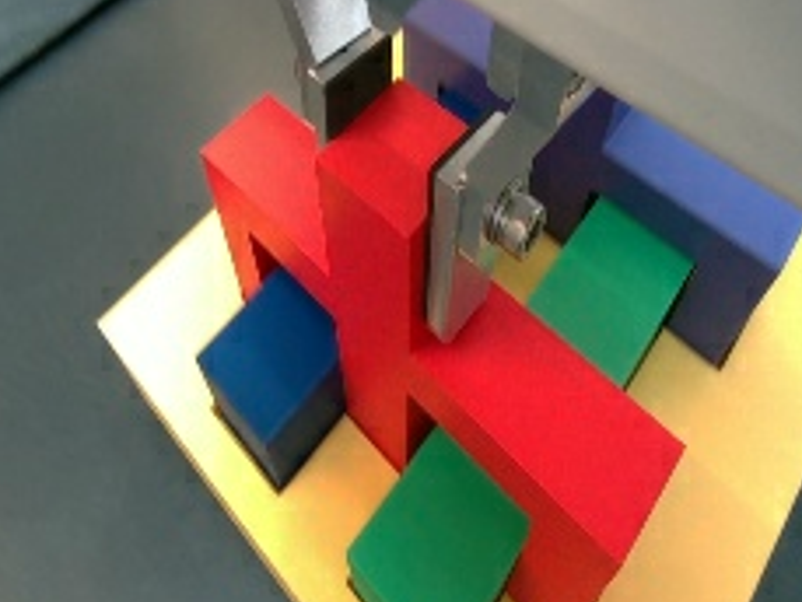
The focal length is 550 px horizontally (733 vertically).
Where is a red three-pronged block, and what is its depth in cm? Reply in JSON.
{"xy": [348, 218], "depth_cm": 14.0}
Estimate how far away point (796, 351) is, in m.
0.20
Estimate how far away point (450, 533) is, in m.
0.16
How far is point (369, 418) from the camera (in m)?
0.19
